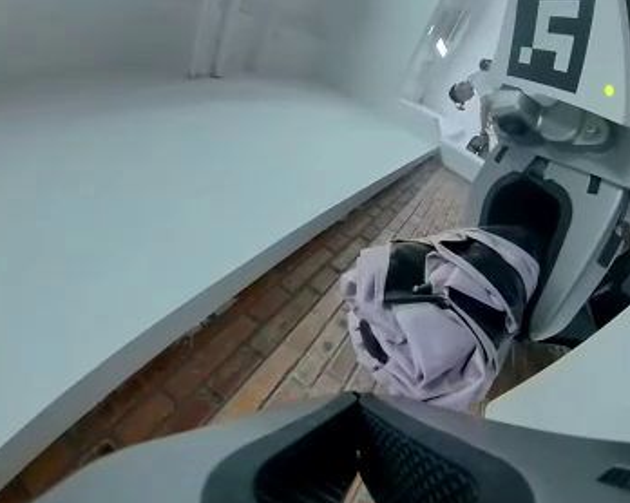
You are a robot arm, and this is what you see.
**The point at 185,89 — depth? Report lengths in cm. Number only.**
117.2

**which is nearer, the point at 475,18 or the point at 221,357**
point at 221,357

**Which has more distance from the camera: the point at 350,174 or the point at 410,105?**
point at 410,105

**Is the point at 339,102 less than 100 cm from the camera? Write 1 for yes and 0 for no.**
0

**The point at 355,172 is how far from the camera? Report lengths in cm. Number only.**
102.6

